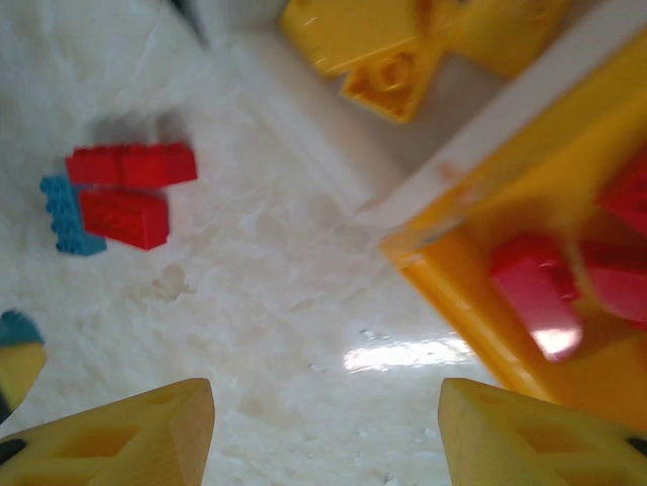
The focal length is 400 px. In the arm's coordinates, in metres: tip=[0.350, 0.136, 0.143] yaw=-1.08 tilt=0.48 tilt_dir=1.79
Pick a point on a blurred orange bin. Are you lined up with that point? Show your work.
Blurred orange bin: at (455, 305)
Where the gripper would land: (419, 271)
Offset right in the picture ≈ 0.017 m
Offset up in the picture ≈ -0.013 m
Picture right, in the arm's axes = (cos(yaw), sin(yaw)) = (cos(-1.08), sin(-1.08)) = (0.471, -0.882)
Picture up, in the arm's axes = (-sin(yaw), cos(yaw)) = (0.882, 0.471)
Move = offset right · picture right + offset up · picture up = 0.017 · (0.471, -0.882) + (-0.013) · (0.882, 0.471) = (-0.003, -0.021) m
New position = tip + move = (0.350, 0.136) + (-0.003, -0.021) = (0.347, 0.115) m
Length of the move = √((-0.003)² + (-0.021)²) = 0.021 m
Lined up (within 0.02 m)? 0.021 ≥ 0.02, so no
